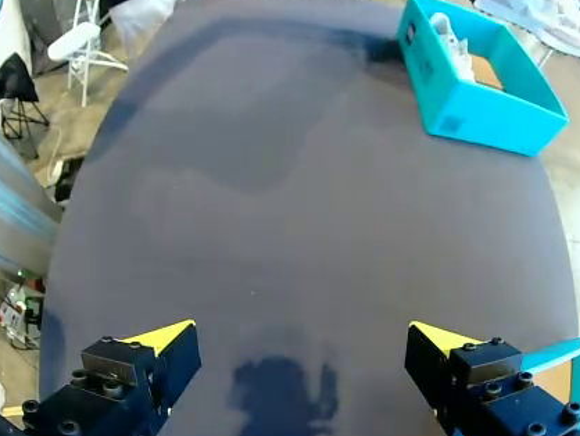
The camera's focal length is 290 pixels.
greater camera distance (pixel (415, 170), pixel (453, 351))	pixel (415, 170)
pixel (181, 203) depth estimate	42.0 centimetres
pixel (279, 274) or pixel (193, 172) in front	pixel (279, 274)
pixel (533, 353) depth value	32.0 centimetres
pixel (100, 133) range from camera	47.9 centimetres
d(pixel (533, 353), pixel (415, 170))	38.7 centimetres
